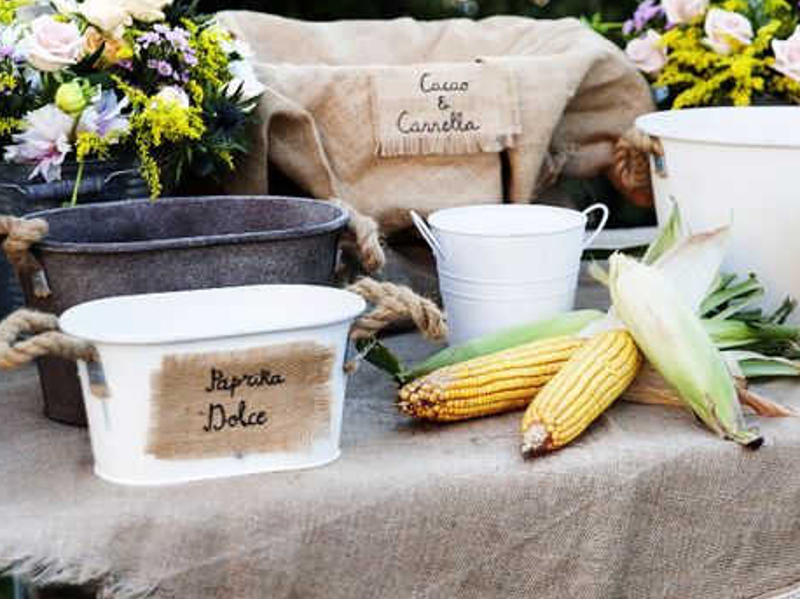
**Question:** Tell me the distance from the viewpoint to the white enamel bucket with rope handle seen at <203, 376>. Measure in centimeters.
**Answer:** 189.8

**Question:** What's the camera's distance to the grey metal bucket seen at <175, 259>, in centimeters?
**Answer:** 204.7

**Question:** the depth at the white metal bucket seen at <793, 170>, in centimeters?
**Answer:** 232.5

